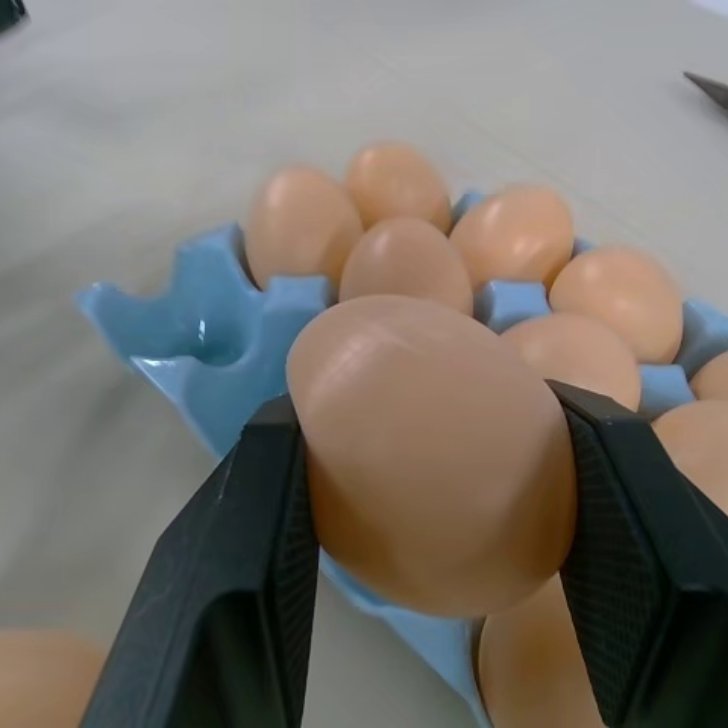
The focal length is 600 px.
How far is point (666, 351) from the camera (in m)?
0.180
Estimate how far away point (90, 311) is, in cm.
17.3
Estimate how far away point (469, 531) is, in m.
0.072
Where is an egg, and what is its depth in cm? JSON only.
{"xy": [443, 476], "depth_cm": 7.2}
